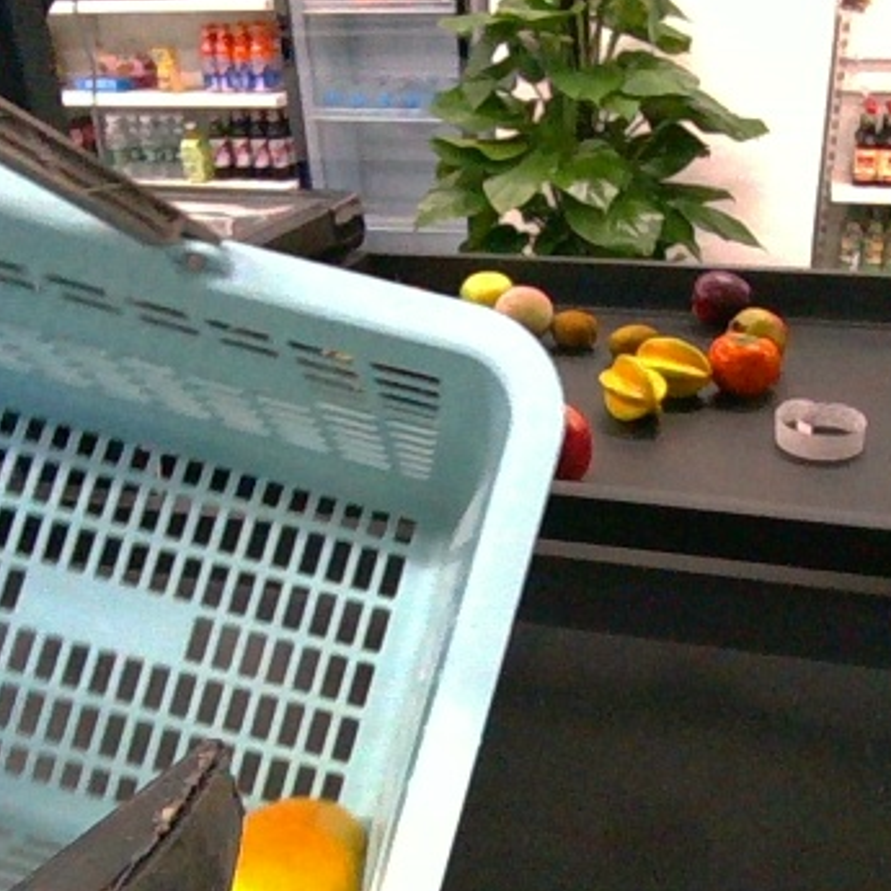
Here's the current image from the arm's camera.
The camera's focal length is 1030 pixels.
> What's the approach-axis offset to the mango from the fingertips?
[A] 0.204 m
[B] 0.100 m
[A] 0.204 m
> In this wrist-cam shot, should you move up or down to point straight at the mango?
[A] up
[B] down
[B] down
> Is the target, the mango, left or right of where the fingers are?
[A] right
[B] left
[B] left
